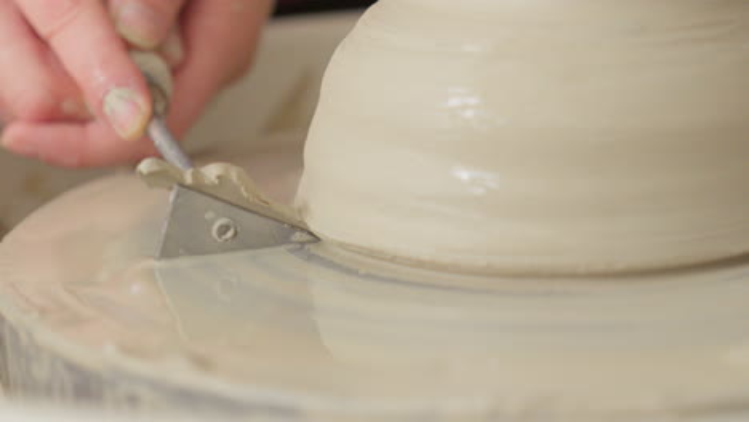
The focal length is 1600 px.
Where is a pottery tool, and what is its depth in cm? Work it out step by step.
Location: (199, 207)
Endpoints: (132, 53), (239, 250)
Size in the image = sqrt((239 - 132)^2 + (250 - 53)^2) = 224 px
Actual size ≈ 5.6 cm
Distance from the camera = focal length * actual size / size in the image = 1600 * 5.6 / 224 = 40.0 cm
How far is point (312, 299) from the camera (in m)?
0.373
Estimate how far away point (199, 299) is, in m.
0.377
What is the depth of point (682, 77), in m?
0.374
